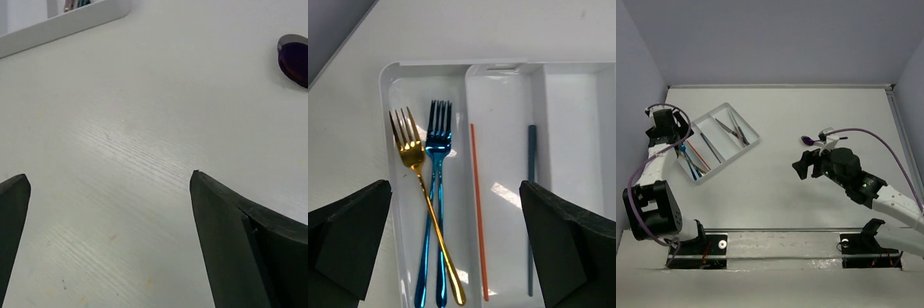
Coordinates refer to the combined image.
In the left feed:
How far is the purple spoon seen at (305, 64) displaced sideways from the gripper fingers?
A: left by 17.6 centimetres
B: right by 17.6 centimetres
B
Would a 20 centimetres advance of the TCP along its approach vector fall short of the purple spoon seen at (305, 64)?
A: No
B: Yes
A
